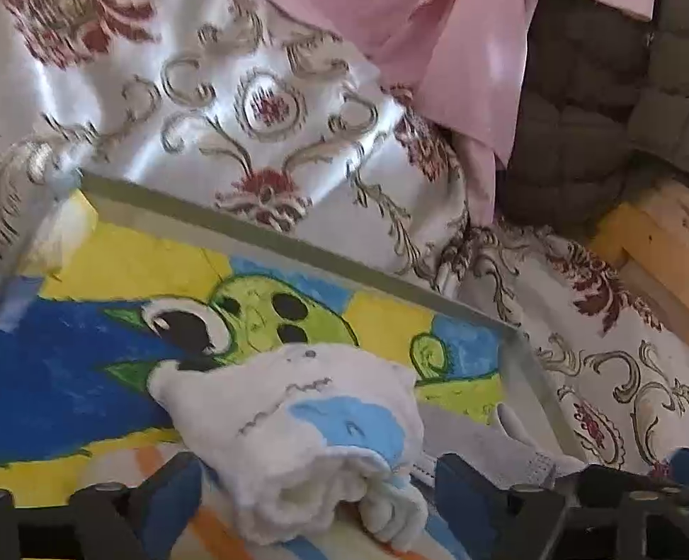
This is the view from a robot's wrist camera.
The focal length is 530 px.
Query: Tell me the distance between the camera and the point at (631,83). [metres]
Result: 0.613
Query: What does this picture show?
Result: A gripper is above a shallow tray with a colourful cartoon picture inside and some bunched-up fabric items on it, all resting on shiny patterned cloth.
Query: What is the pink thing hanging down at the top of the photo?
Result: It is a piece of pink fabric.
